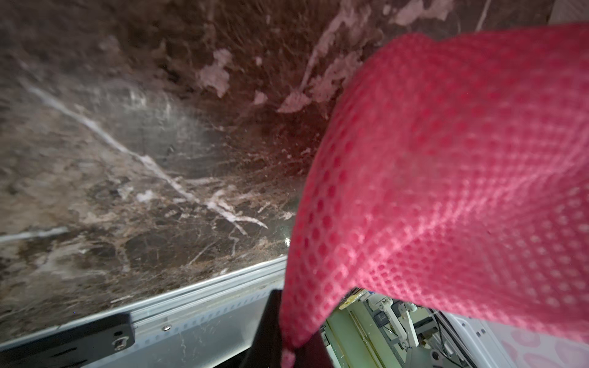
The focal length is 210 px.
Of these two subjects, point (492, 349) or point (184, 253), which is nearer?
point (184, 253)

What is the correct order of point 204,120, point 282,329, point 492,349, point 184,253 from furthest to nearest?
1. point 492,349
2. point 184,253
3. point 204,120
4. point 282,329

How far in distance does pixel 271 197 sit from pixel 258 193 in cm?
1.6

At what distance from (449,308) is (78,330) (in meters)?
0.27

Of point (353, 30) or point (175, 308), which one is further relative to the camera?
point (175, 308)

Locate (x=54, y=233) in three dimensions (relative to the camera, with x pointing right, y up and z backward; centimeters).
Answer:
(-12.1, -2.4, -10.7)

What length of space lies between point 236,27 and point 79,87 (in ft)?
0.20

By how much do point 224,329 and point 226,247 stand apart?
287 millimetres

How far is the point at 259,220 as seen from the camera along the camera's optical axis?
19.0cm

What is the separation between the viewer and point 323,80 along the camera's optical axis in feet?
0.39

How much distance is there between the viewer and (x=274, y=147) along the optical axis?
0.14m

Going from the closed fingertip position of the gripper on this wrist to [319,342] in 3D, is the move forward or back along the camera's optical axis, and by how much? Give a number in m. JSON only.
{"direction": "back", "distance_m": 0.032}

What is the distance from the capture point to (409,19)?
0.12 meters

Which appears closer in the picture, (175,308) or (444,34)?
(444,34)

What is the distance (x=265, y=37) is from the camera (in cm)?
8.9

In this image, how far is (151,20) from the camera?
70 mm

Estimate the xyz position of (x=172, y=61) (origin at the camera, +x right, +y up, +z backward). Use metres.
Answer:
(-0.045, 0.045, -0.080)

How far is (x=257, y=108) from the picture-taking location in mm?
111

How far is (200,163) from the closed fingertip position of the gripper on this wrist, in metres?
0.08

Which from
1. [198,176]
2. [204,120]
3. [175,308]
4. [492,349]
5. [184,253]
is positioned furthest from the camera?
[492,349]

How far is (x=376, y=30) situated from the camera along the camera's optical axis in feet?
0.37

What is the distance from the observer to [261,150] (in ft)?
0.43

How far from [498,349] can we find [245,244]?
54.1cm

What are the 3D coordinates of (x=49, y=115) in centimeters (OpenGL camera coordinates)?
(-8.6, 2.3, -7.5)

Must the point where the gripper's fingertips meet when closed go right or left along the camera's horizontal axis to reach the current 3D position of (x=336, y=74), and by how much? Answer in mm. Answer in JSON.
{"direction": "right", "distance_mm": 28}

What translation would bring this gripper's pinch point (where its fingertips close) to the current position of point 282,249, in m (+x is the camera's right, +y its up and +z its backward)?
(-0.006, -0.029, -0.169)
